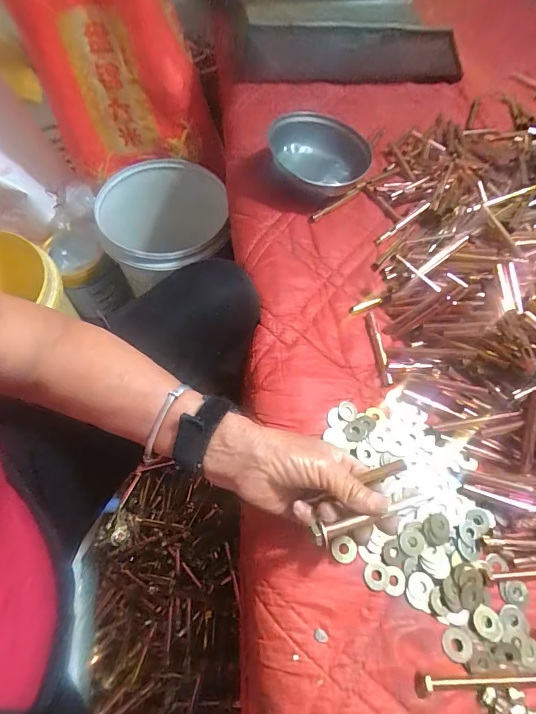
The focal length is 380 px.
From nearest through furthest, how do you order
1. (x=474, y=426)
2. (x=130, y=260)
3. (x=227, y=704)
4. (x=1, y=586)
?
(x=1, y=586)
(x=474, y=426)
(x=227, y=704)
(x=130, y=260)

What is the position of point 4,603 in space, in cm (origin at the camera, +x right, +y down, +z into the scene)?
(-18.6, 17.4, 26.7)

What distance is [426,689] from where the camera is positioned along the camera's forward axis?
0.287m

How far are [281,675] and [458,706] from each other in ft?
0.448

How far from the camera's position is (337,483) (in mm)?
288

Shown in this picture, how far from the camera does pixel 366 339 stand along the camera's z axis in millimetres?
433

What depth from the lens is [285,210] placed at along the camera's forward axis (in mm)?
517

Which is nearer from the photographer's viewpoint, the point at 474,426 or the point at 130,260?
the point at 474,426

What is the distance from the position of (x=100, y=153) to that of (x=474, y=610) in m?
0.973

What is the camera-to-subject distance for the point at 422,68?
0.622m

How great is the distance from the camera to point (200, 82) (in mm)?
902

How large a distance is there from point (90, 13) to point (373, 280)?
683 mm

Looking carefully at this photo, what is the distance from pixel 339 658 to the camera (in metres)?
0.296

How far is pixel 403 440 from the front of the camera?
0.380m

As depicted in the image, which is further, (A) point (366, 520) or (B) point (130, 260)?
(B) point (130, 260)

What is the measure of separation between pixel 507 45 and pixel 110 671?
4.196 ft

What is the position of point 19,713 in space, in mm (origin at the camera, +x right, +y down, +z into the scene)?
(-175, 252, 268)

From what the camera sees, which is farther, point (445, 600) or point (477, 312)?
point (477, 312)

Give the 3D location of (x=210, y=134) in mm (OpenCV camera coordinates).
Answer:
(-147, -570, 969)

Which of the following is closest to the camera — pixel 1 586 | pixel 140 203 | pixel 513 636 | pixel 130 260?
pixel 1 586

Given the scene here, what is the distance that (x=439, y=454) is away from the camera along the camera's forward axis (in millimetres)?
381

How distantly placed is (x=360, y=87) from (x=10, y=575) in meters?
0.806

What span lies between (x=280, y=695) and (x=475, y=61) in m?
1.063
